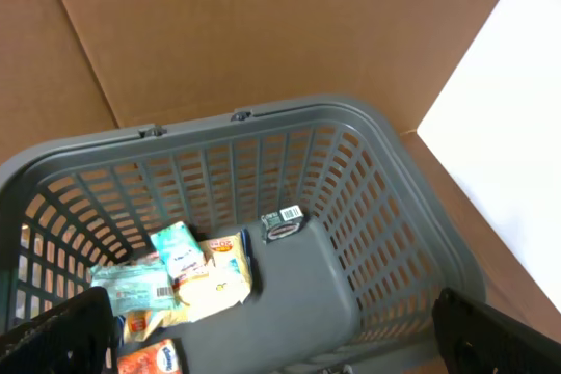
remaining end effector advance to the grey basket at <78, 197> = 28.4 centimeters
finger-to-green packet at <136, 285> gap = 40.7 centimeters
TCP lateral offset to the grey basket at <78, 197> = left 22.9 centimeters
